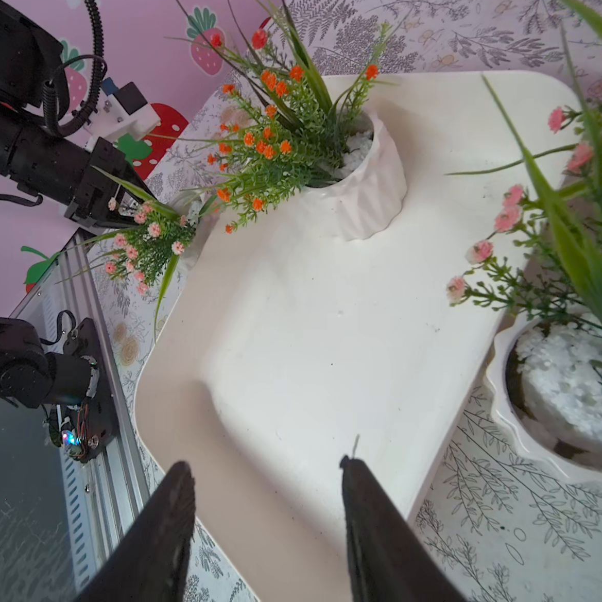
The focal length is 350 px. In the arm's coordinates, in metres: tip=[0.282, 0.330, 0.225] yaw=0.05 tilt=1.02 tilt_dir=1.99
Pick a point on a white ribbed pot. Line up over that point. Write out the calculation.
White ribbed pot: pixel (354, 206)
Where the gripper would land: (410, 475)
Error right in the picture ~ -0.002 m
Error up in the picture ~ 0.191 m
Picture right, in the arm's axes = (cos(yaw), sin(yaw)) = (cos(0.05), sin(0.05)) = (0.999, 0.050)
Picture up, in the arm's axes = (-sin(yaw), cos(yaw)) = (-0.050, 0.999)
Move = error right * picture right + error up * picture up = -0.002 * (0.999, 0.050) + 0.191 * (-0.050, 0.999) = (-0.012, 0.191) m
Target = tip + move = (0.282, 0.330) + (-0.012, 0.191) = (0.270, 0.521) m
Length of the move = sqrt((-0.012)**2 + 0.191**2) = 0.191 m
Lined up to begin with (within 0.02 m)? 0.191 >= 0.02, so no
